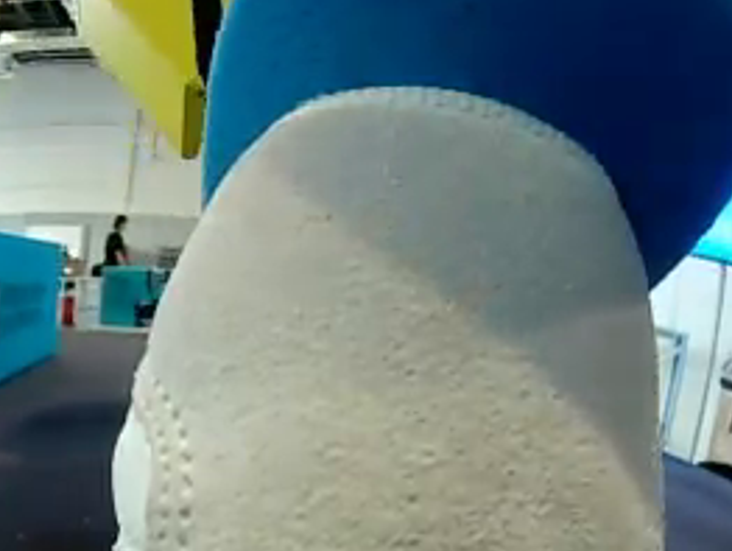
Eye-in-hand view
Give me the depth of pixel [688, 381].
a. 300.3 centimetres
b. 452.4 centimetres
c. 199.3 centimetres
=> a
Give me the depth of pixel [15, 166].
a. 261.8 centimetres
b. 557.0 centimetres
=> b
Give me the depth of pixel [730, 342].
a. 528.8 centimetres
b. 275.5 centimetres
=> b
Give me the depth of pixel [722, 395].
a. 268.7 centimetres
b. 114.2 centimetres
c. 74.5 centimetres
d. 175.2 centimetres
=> a
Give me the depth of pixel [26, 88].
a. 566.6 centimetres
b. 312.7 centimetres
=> a
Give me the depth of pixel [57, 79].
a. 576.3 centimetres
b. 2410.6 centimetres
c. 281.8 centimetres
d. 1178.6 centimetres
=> a
